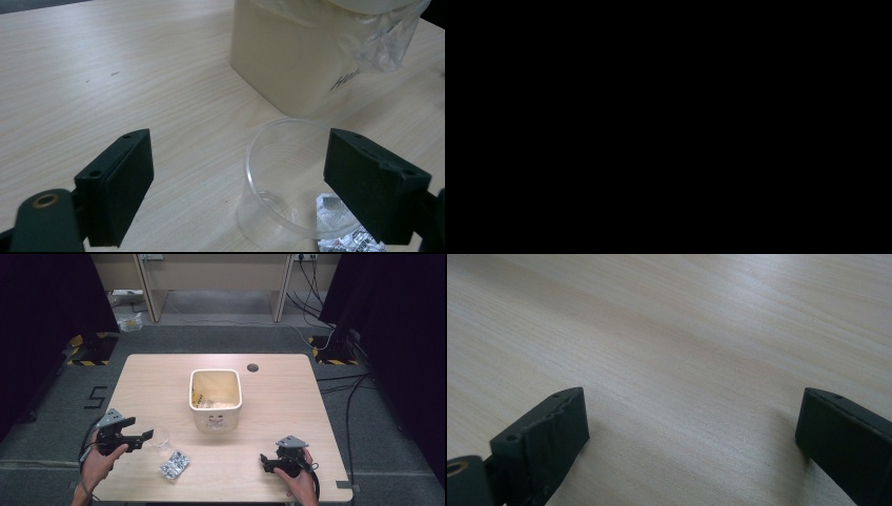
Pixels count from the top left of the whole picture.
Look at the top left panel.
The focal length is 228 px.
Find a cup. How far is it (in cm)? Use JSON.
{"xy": [288, 178], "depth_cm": 22.2}
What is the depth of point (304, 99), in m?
0.246
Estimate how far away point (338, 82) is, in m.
0.242
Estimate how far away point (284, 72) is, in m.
0.239
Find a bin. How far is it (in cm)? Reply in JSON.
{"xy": [304, 58], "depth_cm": 21.2}
